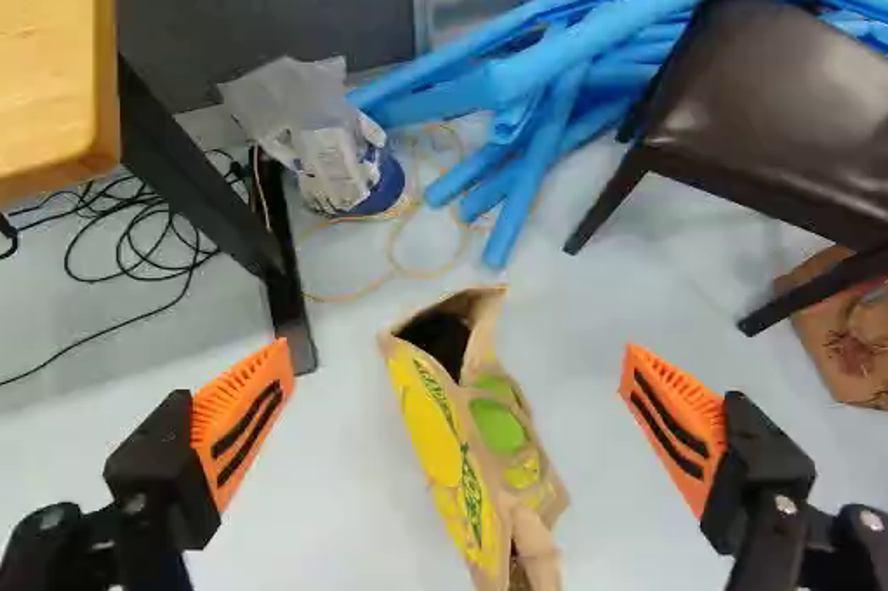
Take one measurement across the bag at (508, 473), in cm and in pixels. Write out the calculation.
True span ≈ 22.2 cm
Opposite edges: (431, 497), (550, 460)
Apparent span = √((550 − 431)² + (497 − 460)²) = 125 px
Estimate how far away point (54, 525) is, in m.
0.098
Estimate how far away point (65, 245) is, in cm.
95.8
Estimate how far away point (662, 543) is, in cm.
77.9
